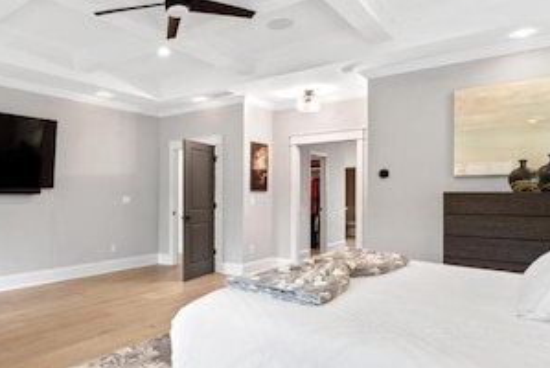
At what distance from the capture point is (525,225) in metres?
4.21

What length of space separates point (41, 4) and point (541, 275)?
375 cm

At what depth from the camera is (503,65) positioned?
15.1ft

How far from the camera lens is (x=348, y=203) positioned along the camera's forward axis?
11.0 meters

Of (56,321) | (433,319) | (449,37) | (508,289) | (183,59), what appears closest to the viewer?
(433,319)

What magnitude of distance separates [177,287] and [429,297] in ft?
12.4

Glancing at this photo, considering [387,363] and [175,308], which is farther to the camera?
[175,308]

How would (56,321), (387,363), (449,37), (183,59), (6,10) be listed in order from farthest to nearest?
(183,59) → (449,37) → (56,321) → (6,10) → (387,363)

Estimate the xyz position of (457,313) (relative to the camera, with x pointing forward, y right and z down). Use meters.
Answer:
(1.78, 0.62, 0.48)

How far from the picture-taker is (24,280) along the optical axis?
4.68 metres

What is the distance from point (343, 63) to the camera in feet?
15.7

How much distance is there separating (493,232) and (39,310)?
14.1 feet

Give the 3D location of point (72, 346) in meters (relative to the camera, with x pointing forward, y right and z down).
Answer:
(3.00, -1.59, 1.27)

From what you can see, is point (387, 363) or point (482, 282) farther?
point (482, 282)

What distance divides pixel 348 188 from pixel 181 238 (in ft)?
18.2

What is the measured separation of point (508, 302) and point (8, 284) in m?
4.86

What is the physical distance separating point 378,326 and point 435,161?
3568mm

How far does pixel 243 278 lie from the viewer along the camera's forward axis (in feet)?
6.42

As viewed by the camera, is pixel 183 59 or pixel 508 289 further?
pixel 183 59

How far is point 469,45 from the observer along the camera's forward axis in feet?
14.5

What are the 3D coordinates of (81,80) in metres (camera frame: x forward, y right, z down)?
(4.77, -2.39, -1.28)

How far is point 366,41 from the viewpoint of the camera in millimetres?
4449

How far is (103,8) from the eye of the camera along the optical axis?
3.31 metres
